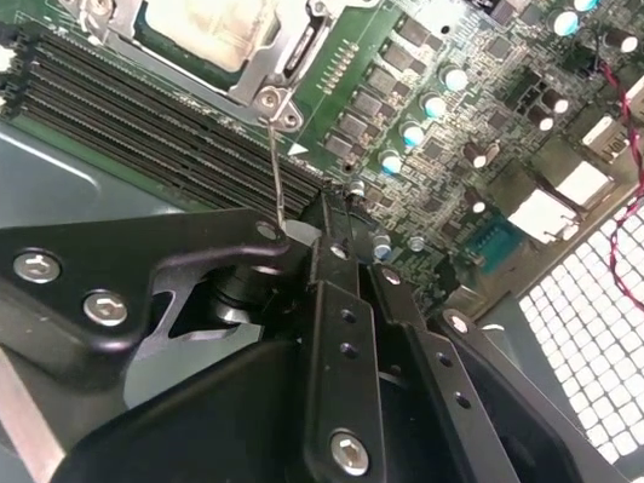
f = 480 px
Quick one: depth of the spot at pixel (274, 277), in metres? 0.108 m
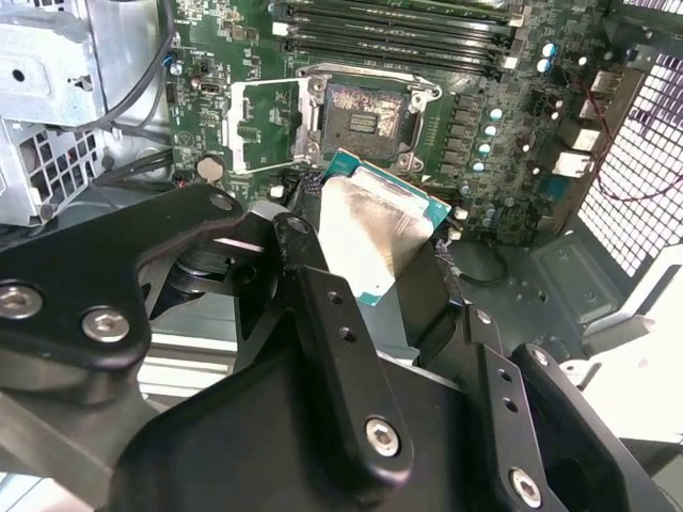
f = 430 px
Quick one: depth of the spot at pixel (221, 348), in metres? 0.237 m
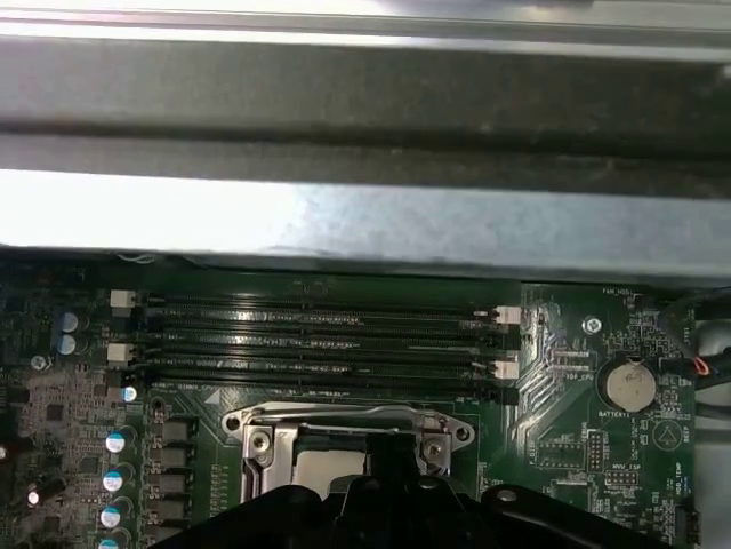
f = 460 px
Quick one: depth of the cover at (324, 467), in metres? 0.176 m
